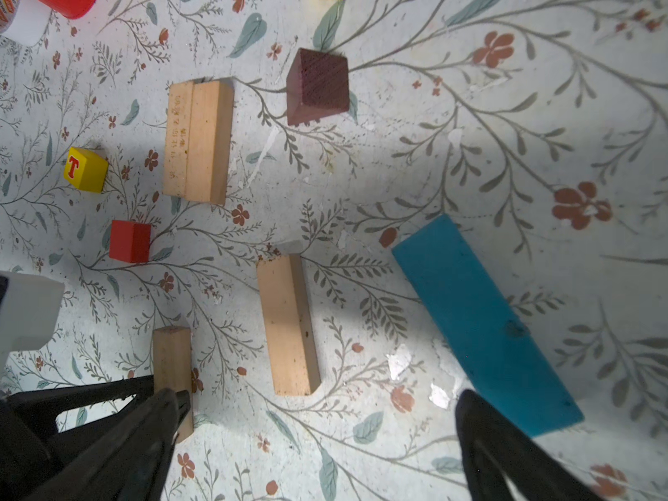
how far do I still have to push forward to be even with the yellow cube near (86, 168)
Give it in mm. 190 mm
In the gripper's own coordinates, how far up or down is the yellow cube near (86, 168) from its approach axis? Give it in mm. 32 mm up
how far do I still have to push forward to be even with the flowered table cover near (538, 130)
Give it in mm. 68 mm
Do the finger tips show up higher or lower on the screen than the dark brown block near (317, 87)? lower
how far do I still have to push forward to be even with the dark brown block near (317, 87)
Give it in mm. 112 mm
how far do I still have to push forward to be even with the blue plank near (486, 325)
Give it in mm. 30 mm
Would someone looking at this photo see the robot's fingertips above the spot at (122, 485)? yes
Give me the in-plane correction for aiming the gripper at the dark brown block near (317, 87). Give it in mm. 2 mm right / 90 mm up
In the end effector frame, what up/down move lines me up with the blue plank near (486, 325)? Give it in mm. 5 mm up
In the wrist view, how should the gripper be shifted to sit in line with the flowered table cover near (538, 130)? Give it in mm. 99 mm right / 74 mm up
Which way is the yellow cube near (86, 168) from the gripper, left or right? left
